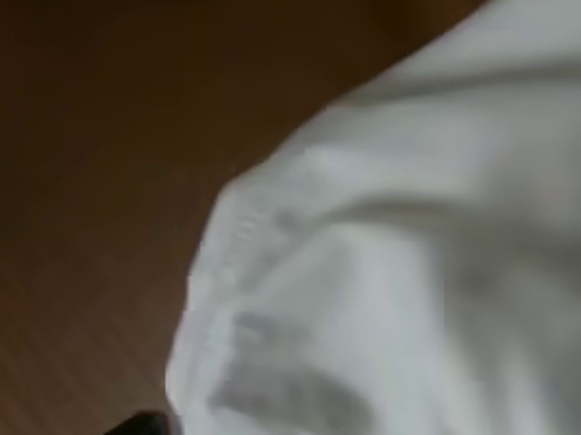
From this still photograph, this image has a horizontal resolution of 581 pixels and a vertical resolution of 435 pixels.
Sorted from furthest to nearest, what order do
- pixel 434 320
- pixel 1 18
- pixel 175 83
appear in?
1. pixel 1 18
2. pixel 175 83
3. pixel 434 320

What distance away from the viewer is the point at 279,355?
18.0 cm

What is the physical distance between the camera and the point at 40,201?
0.234m

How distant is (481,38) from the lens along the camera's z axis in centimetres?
16.3

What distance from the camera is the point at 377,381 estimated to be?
0.167 meters

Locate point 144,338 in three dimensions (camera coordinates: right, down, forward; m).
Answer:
(-0.040, 0.035, 0.216)

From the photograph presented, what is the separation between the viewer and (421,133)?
0.167 metres

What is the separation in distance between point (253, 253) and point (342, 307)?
2.9 cm

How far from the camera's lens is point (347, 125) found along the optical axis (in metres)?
0.176

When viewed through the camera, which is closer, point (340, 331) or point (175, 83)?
point (340, 331)

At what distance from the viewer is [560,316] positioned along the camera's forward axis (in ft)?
0.495

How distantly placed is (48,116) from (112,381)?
82mm

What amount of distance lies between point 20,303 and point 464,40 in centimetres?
15.9

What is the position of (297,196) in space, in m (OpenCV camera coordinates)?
(0.002, -0.005, 0.181)

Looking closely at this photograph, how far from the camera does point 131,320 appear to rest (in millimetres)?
218

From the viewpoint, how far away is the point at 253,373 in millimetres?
182

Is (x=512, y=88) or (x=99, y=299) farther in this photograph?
(x=99, y=299)

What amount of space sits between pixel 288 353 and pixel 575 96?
0.093 metres

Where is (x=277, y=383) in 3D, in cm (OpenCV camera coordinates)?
(-0.2, 4.1, 17.9)

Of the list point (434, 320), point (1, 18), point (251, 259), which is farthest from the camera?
point (1, 18)

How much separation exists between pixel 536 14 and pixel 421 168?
45mm

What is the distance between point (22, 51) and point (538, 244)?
0.553 feet
